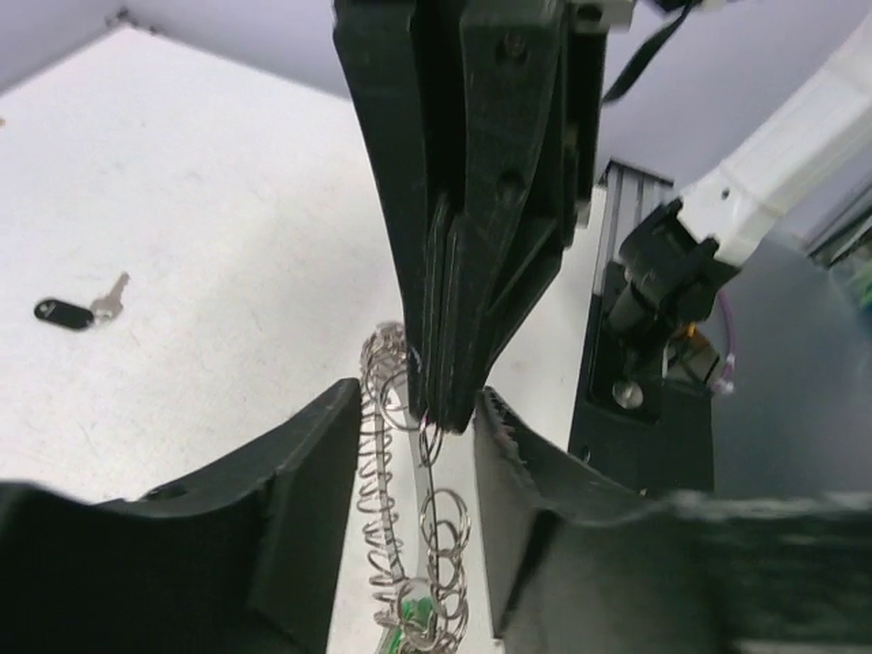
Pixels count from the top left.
The black-tagged key at pixel <56, 312>: nearer than 60 cm to the end effector's fingertips?
Answer:
Yep
Report the distance the silver key at pixel <106, 307> lies ahead of the fingertips along the gripper's heading.
Answer:
Looks like 22.4 cm.
Lateral offset direction of the silver key at pixel <106, 307> relative to the TCP: left or right?
Answer:
My answer: left.
